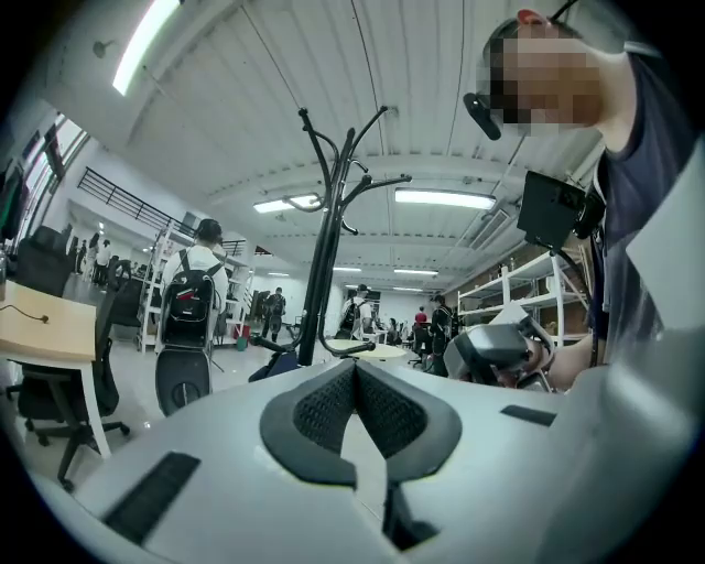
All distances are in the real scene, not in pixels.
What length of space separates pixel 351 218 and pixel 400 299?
282.7cm

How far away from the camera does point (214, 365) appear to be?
185.0cm

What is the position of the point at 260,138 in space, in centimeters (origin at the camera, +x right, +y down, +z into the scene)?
(-107.0, -165.7, 143.9)

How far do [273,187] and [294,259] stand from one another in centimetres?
221.7

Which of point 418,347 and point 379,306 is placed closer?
point 418,347

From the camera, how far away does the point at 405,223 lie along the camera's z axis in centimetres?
290.3

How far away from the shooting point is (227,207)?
272.9 centimetres

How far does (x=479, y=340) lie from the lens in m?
0.106

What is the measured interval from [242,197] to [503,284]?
14.513 ft

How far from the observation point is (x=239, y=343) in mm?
2844

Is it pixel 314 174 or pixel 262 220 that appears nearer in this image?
pixel 314 174

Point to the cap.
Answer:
[271, 368]

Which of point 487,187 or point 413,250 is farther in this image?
point 413,250

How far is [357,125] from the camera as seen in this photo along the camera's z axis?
1294 mm

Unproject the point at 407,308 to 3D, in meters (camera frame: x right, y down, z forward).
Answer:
(1.608, 0.861, 4.697)

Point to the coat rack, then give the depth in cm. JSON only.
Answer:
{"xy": [327, 253], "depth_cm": 35.8}

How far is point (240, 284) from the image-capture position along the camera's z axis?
3344mm

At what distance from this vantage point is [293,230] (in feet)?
11.850

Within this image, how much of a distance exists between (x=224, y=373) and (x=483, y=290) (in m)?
4.500
